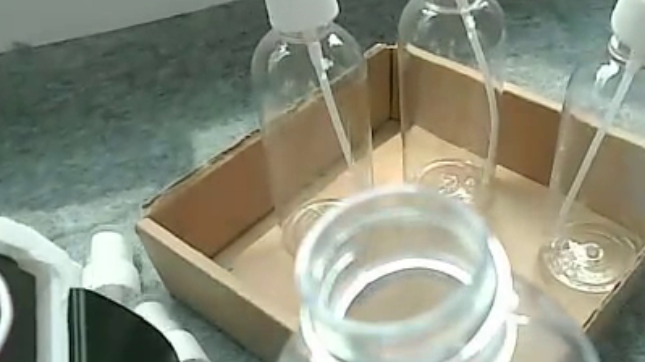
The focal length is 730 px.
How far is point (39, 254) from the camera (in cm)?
18.2
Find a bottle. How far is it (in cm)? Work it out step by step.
Position in the image: (306, 65)
Edge pixels: (252, 71), (360, 53)
Size in pixels = √((360 - 252)² + (71 - 53)²) = 109 px
Real size ≈ 3.8 cm
Depth = focal length × real size / size in pixels = 730 × 3.8 / 109 = 25.4 cm
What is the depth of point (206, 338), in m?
0.284
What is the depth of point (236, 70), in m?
0.415
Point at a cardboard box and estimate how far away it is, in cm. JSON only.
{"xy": [209, 233], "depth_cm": 30.4}
